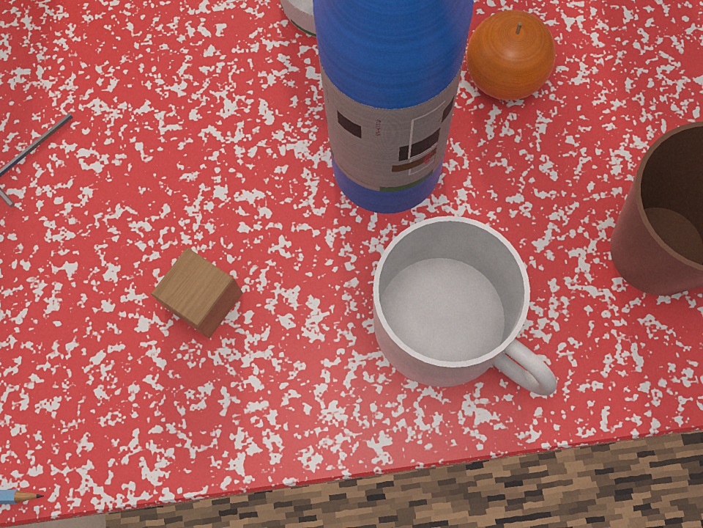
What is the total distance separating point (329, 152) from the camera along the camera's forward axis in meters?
0.56

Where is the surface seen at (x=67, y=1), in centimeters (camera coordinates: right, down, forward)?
(-21.4, -19.8, 59.9)

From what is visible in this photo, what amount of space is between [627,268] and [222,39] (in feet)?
1.07

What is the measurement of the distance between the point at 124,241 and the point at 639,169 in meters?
0.33

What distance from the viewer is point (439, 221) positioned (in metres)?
0.46

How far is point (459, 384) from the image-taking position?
1.663ft

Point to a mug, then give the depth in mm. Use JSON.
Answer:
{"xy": [455, 306], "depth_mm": 518}

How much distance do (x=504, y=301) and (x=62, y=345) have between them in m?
0.29

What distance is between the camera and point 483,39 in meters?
0.52

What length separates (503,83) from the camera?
1.727 ft

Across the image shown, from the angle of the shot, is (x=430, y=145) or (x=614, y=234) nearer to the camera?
(x=430, y=145)

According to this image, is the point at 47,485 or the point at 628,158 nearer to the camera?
the point at 47,485

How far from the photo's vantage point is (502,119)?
1.838 ft

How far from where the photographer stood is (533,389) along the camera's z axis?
0.47 meters

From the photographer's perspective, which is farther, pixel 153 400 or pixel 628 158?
pixel 628 158

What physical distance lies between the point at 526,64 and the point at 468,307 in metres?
0.16

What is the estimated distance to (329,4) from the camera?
359 millimetres

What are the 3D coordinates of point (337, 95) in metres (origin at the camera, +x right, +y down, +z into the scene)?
(-0.007, -0.087, 0.411)
